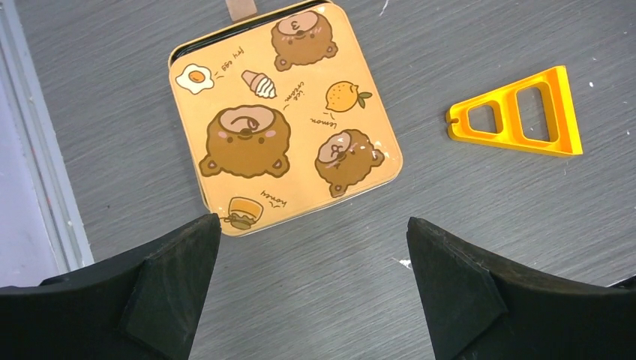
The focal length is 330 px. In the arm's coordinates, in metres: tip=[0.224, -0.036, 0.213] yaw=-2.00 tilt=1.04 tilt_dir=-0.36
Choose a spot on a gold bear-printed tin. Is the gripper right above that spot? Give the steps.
Gold bear-printed tin: at (295, 148)
Spot straight below the gripper: (333, 228)
Gap right in the image ≈ -0.032 m
Gap up in the image ≈ 0.072 m
Image right, in the arm's axes = (cos(yaw), sin(yaw)) = (cos(-2.00), sin(-2.00)) = (-0.416, -0.909)
Image up, in the arm's axes = (-sin(yaw), cos(yaw)) = (0.909, -0.416)
Move = gap right × image right + gap up × image up = -0.032 × (-0.416, -0.909) + 0.072 × (0.909, -0.416) = (0.079, -0.001) m
Goal = tip + move = (0.224, -0.036) + (0.079, -0.001) = (0.303, -0.037) m
Length of the move = √(0.079² + (-0.001)²) = 0.079 m
Lined up (within 0.02 m)? 0.079 ≥ 0.02, so no
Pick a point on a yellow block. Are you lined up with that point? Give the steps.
Yellow block: at (564, 145)
Spot straight below the gripper: (333, 228)
Gap right in the image ≈ 0.236 m
Gap up in the image ≈ 0.083 m
Image right, in the arm's axes = (cos(yaw), sin(yaw)) = (cos(-2.00), sin(-2.00)) = (-0.416, -0.909)
Image up, in the arm's axes = (-sin(yaw), cos(yaw)) = (0.909, -0.416)
Move = gap right × image right + gap up × image up = 0.236 × (-0.416, -0.909) + 0.083 × (0.909, -0.416) = (-0.023, -0.249) m
Goal = tip + move = (0.224, -0.036) + (-0.023, -0.249) = (0.201, -0.285) m
Length of the move = √((-0.023)² + (-0.249)²) = 0.250 m
Lined up (within 0.02 m)? 0.250 ≥ 0.02, so no
